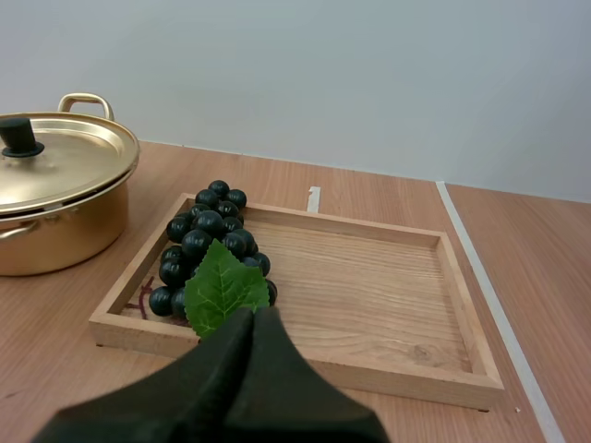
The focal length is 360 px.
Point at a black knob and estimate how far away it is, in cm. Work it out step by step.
Location: (17, 134)
Opposite edges: (19, 117), (24, 157)
Apparent size = sqrt((24 - 19)**2 + (157 - 117)**2) = 40 px
Physical size ~ 3.0 cm
Distance = focal length * physical size / apparent size = 360 * 3.0 / 40 = 27.0 cm
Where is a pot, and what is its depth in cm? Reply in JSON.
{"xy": [68, 163], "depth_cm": 27.9}
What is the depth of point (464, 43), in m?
0.380
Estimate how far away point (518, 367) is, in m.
0.256
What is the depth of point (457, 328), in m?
0.269
